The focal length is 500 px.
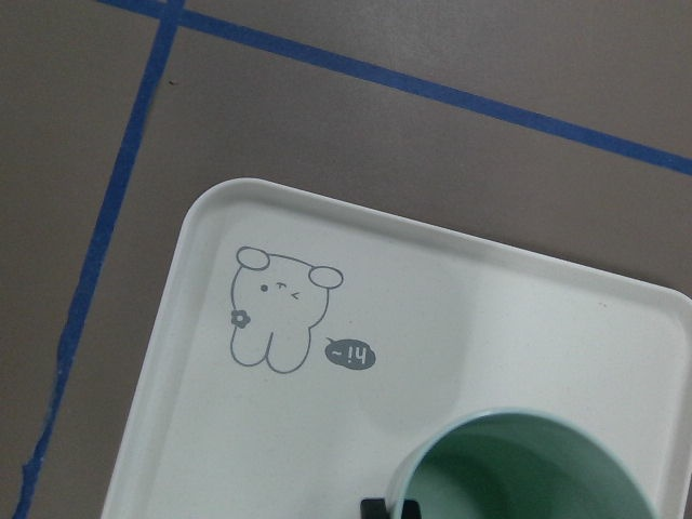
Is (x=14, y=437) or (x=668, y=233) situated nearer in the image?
(x=14, y=437)

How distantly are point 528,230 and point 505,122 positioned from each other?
6.6 cm

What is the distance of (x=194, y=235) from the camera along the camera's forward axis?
0.269 metres

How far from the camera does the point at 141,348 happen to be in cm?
26.9

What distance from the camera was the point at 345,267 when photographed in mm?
280

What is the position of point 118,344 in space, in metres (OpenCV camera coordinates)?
(-0.122, 0.047, 0.268)

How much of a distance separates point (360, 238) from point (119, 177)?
0.136 metres

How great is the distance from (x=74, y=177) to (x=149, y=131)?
0.156 feet

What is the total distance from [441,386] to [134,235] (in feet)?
0.623

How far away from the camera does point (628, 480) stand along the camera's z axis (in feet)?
0.618

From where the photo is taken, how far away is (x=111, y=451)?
264mm

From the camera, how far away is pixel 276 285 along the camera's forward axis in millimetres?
276

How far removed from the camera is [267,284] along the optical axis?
0.275 meters

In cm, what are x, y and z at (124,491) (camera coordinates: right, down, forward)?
(-11.6, 12.2, 26.0)

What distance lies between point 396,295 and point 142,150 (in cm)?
16.2

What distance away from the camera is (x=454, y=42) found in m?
0.296

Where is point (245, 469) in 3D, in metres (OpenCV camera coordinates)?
(-0.054, 0.114, 0.269)

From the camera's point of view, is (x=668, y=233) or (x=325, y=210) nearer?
(x=325, y=210)

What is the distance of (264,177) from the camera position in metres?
0.281

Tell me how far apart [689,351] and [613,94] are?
16.2cm

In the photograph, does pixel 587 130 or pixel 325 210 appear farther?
pixel 587 130
